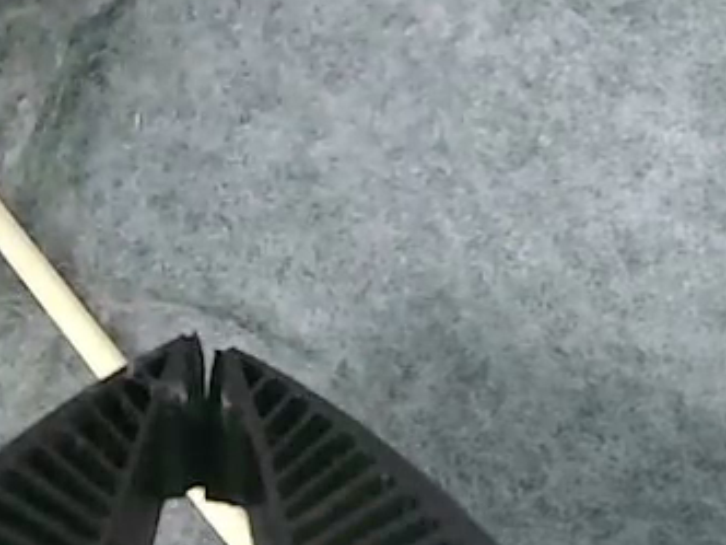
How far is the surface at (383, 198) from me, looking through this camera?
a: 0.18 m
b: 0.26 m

a

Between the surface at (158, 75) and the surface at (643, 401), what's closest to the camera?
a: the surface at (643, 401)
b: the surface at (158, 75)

a

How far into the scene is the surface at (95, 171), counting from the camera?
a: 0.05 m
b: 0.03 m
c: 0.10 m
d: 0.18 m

d

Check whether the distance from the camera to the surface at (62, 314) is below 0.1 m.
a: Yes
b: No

b

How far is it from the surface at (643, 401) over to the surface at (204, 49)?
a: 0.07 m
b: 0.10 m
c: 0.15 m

b

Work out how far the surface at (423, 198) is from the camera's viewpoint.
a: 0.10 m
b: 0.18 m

b

